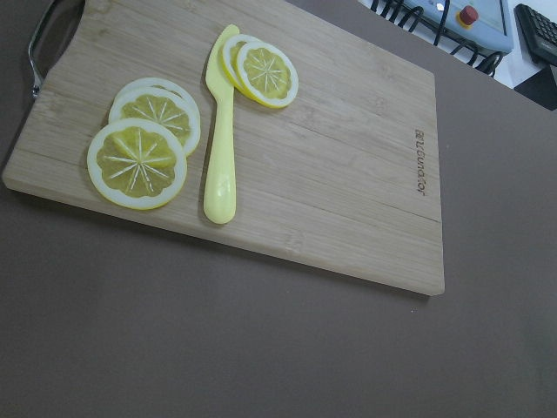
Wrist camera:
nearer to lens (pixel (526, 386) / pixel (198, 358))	pixel (198, 358)
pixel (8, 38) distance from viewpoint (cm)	26.9
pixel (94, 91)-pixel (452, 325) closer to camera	pixel (94, 91)
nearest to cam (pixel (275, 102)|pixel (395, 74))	pixel (275, 102)
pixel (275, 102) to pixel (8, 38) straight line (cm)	18.8
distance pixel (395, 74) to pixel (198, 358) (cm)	32.2
